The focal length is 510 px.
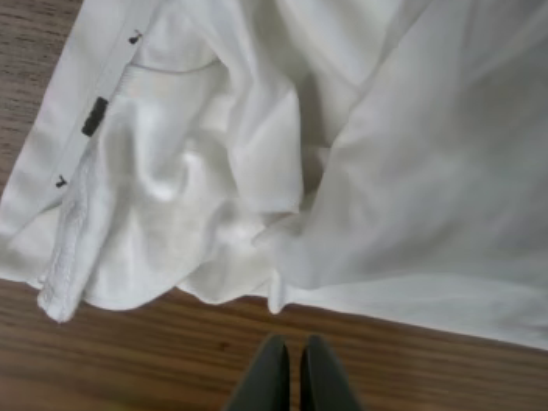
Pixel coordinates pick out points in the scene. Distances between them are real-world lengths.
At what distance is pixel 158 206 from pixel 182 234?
1.2 centimetres

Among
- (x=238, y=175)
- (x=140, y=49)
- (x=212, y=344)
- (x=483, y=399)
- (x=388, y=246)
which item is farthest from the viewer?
(x=483, y=399)

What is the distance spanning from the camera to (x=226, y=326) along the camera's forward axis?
214 millimetres

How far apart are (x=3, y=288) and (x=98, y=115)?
0.093 meters

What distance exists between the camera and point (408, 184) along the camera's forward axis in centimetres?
16.1

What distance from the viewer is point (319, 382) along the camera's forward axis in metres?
0.074

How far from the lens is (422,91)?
144mm

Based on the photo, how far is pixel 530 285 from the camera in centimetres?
19.0

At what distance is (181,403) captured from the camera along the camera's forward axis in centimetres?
25.4

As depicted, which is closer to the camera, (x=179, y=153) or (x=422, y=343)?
(x=179, y=153)

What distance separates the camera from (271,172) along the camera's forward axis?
5.89 inches

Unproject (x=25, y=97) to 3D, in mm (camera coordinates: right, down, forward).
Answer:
(-71, -31, 146)

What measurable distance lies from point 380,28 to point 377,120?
2.8cm

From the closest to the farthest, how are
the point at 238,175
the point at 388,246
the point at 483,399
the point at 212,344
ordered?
the point at 238,175 → the point at 388,246 → the point at 212,344 → the point at 483,399

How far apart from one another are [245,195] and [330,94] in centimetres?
3.9

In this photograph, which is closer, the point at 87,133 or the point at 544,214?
the point at 87,133

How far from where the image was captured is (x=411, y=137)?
6.03 inches

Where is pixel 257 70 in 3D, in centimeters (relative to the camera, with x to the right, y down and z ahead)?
(-0.4, -3.6, 13.3)

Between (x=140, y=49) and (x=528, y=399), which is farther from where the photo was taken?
(x=528, y=399)

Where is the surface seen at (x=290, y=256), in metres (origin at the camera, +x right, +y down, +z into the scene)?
(0.005, 0.016, 0.164)

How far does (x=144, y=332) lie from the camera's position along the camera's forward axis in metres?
0.217

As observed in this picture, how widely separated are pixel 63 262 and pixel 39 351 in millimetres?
94

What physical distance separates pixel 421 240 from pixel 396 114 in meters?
0.048
